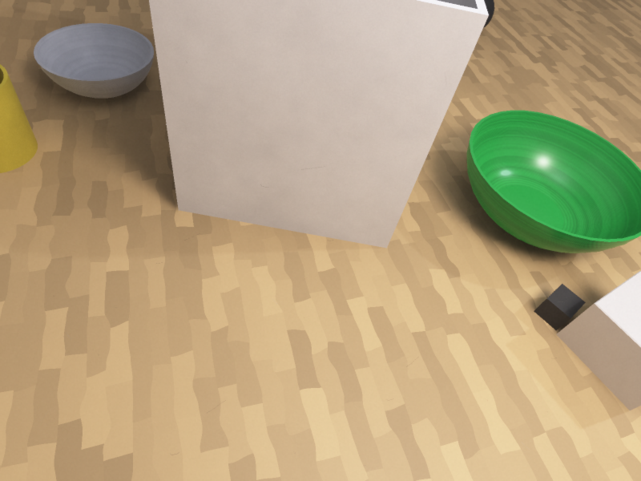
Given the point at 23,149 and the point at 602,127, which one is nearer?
the point at 23,149

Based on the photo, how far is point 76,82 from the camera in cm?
44.8

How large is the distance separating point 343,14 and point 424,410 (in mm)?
277

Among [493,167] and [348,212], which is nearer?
[348,212]

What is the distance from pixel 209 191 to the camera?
1.281ft

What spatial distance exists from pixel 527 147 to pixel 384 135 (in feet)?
0.893

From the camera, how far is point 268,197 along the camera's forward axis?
388 millimetres

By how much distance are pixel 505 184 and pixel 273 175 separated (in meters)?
0.286

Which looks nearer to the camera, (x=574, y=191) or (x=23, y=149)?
(x=23, y=149)

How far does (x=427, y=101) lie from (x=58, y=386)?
1.042 ft

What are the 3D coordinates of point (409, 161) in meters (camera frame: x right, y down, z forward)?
(0.068, -0.061, 0.341)

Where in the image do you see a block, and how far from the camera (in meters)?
(559, 307), 0.382 meters

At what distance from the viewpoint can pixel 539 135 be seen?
0.508 m

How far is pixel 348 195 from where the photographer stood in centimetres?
37.6

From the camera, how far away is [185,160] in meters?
0.365

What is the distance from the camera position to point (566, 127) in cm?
49.7

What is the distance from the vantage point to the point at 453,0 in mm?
317

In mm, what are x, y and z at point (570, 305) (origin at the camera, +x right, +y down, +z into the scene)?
(218, 56, 385)

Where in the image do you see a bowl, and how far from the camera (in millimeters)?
(95, 58), 527 millimeters
